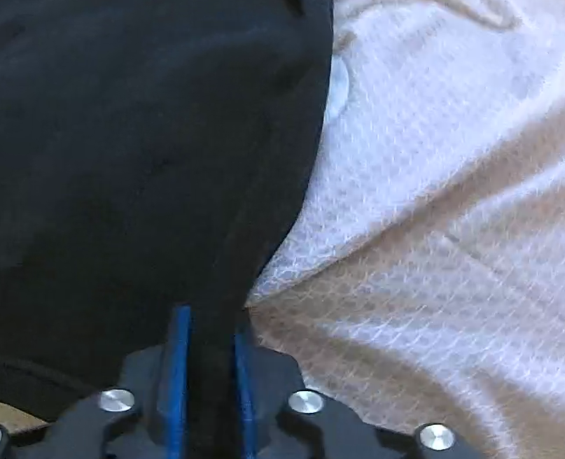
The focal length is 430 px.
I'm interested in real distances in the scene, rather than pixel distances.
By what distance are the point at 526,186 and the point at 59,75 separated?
0.658 ft

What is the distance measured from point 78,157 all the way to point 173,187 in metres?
0.042

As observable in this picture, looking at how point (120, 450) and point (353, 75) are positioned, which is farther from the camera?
point (353, 75)

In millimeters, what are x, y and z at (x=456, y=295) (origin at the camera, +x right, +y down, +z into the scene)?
(53, 20, 122)

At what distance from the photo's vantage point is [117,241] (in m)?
0.128

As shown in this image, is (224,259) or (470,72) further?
(470,72)

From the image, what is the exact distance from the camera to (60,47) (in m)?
0.183

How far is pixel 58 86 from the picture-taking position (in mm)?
166

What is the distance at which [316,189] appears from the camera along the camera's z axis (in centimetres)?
13.8

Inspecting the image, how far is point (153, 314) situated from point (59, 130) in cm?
8.9

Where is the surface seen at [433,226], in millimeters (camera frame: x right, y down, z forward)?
(48, -1, 130)

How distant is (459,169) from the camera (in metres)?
0.137

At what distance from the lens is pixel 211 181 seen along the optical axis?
13.6cm

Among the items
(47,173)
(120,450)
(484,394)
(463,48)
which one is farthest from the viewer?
(463,48)

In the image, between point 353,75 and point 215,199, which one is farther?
point 353,75

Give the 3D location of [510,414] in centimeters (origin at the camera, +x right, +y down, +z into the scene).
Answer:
(7.1, 5.5, 10.8)

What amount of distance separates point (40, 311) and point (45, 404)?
0.031 meters

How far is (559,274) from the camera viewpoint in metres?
0.122

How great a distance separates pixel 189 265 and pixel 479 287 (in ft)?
0.293

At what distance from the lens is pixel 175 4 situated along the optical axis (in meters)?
0.192

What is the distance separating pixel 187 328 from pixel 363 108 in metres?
0.101

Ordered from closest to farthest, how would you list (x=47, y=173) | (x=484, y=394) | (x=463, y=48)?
(x=484, y=394) < (x=47, y=173) < (x=463, y=48)

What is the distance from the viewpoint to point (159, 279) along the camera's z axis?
0.404 feet
